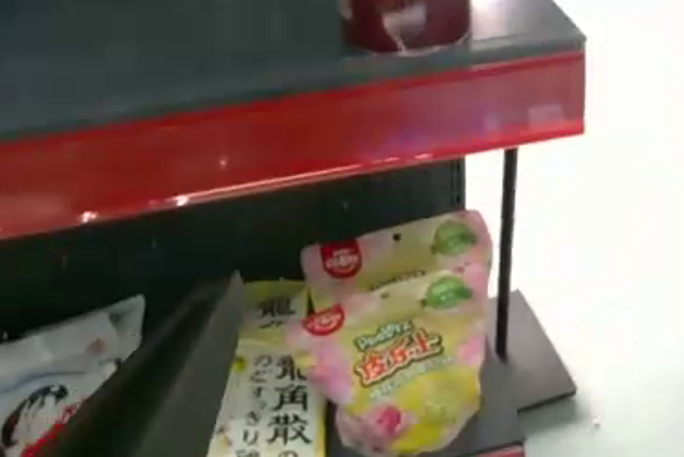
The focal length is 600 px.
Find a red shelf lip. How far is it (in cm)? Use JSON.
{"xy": [8, 188], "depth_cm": 26.7}
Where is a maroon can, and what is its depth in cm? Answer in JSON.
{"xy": [402, 17], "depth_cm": 27.4}
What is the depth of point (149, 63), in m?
0.297
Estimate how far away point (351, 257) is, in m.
0.539
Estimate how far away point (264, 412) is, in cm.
63.2
